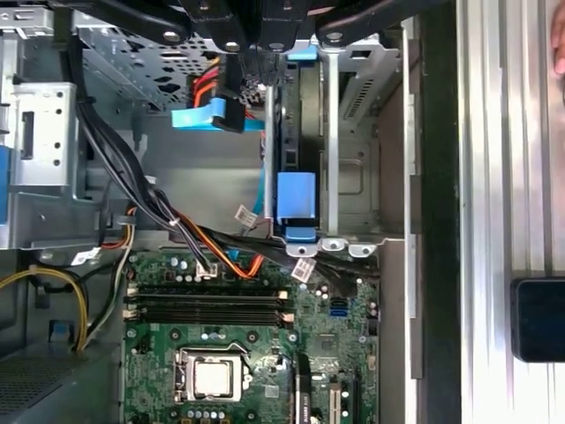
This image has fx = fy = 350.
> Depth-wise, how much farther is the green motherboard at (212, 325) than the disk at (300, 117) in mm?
129 mm
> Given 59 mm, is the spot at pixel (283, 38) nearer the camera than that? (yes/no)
no
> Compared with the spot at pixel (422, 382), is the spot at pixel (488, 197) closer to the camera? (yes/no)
no
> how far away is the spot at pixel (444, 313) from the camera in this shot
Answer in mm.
177 mm
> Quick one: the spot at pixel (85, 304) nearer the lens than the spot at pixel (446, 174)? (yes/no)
no
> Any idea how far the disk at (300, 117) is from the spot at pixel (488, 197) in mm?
249 mm
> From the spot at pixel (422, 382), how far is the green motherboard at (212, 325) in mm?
211 mm
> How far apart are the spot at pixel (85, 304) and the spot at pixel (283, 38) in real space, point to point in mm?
310 mm
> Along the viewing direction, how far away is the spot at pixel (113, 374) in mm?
335 mm
